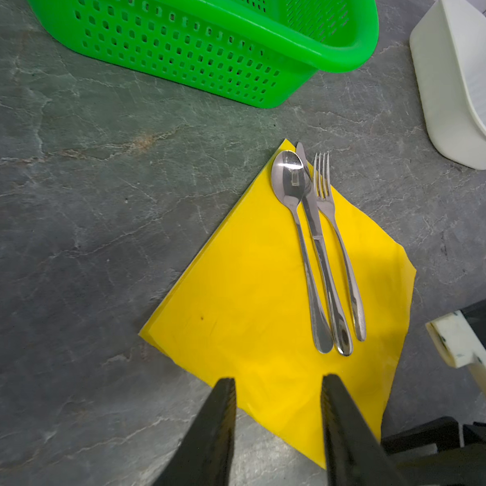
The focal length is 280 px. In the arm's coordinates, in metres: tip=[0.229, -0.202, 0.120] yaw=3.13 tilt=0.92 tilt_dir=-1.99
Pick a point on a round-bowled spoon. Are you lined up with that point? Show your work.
Round-bowled spoon: at (306, 258)
Going straight down, the gripper lands at: (198, 372)
Offset right in the image ≈ 0.084 m
Offset up in the image ≈ 0.082 m
Image right, in the arm's axes = (cos(yaw), sin(yaw)) = (cos(3.13), sin(3.13)) = (-1.000, 0.012)
Image up, in the arm's axes = (-sin(yaw), cos(yaw)) = (-0.012, -1.000)
Move = offset right · image right + offset up · image up = 0.084 · (-1.000, 0.012) + 0.082 · (-0.012, -1.000) = (-0.085, -0.081) m
New position = tip + move = (0.229, -0.202) + (-0.085, -0.081) = (0.144, -0.283) m
Distance to move = √((-0.085)² + (-0.081)²) = 0.117 m
Lined up (within 0.02 m)? 0.117 ≥ 0.02, so no
